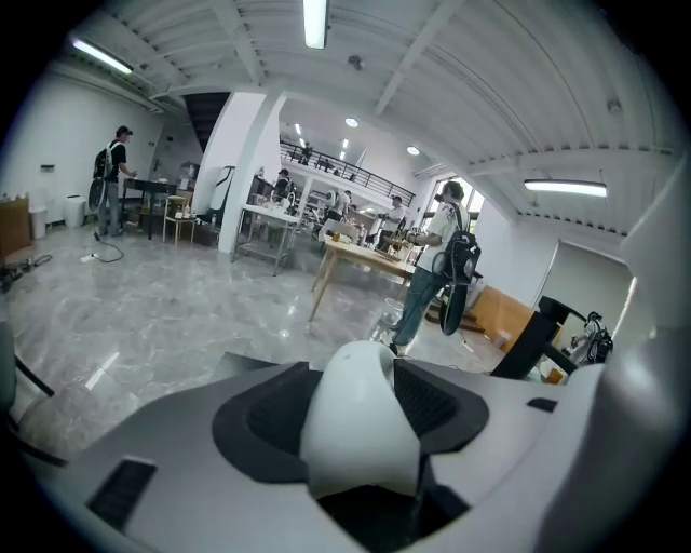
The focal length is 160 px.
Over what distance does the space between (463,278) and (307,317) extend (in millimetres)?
1396

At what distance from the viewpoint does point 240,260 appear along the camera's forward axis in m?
2.07

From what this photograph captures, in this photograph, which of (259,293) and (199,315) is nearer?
(199,315)

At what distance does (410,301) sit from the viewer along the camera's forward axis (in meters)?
1.38

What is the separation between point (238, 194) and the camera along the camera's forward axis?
6.160 feet

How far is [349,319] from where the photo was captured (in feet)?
5.86

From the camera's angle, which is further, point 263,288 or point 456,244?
point 263,288

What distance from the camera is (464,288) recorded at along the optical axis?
1.17 metres

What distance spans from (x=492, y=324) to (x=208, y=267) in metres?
4.99

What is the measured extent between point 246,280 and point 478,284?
464.0 cm

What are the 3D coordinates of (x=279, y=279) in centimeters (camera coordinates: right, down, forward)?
(-88.5, -2.2, 202.7)

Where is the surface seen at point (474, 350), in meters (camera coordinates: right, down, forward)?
(2.017, 1.105, 2.082)

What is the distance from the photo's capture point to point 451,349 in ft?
6.26

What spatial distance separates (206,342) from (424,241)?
1735 mm

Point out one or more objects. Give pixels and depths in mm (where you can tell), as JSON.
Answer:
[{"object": "wooden table", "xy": [355, 250]}, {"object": "backpack", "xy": [462, 255], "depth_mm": 1041}]

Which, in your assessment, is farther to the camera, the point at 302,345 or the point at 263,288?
the point at 263,288

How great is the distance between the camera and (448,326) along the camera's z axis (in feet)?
4.05

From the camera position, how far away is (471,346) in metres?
2.20
